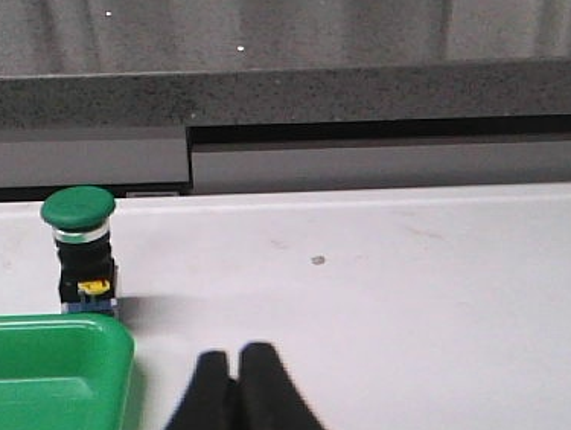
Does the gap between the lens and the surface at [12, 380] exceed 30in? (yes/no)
no
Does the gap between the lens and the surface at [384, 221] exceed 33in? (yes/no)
no
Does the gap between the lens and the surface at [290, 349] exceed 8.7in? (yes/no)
yes
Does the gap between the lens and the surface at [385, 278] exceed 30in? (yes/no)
no
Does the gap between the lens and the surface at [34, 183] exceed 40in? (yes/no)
no
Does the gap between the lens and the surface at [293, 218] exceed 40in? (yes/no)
no
